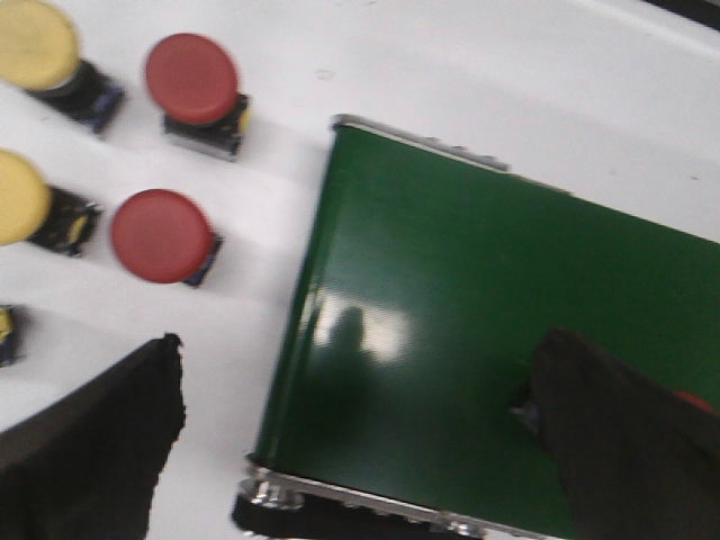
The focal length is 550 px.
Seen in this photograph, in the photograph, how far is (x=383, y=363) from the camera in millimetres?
233

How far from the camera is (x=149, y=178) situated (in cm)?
29.2

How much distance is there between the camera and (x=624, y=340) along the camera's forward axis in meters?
0.252

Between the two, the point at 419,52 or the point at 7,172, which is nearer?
the point at 7,172

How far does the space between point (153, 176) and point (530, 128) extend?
21.7 cm

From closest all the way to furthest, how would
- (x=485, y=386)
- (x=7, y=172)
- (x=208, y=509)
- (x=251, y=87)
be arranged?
(x=7, y=172)
(x=485, y=386)
(x=208, y=509)
(x=251, y=87)

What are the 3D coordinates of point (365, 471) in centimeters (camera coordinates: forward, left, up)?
(22.7, -0.2, -9.3)

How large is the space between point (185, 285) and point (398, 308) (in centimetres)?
12.1

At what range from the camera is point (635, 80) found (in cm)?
34.8

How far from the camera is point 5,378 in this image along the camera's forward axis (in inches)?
10.73

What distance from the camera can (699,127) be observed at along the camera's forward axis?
35.2cm

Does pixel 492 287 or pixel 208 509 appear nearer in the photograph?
pixel 492 287

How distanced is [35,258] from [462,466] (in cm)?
22.8

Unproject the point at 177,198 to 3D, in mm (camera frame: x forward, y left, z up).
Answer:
(221, 73, 19)

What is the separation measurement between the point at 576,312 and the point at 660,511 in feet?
0.611

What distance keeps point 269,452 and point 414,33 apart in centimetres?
24.2

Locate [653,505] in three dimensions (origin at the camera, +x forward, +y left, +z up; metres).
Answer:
(0.074, -0.039, -0.035)

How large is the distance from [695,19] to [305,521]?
378 mm

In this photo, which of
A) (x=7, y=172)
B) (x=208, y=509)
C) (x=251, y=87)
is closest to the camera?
(x=7, y=172)

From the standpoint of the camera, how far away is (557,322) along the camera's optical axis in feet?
0.813

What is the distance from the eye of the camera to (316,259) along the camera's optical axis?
23.5 cm

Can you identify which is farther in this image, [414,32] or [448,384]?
[414,32]

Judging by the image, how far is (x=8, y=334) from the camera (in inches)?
9.93
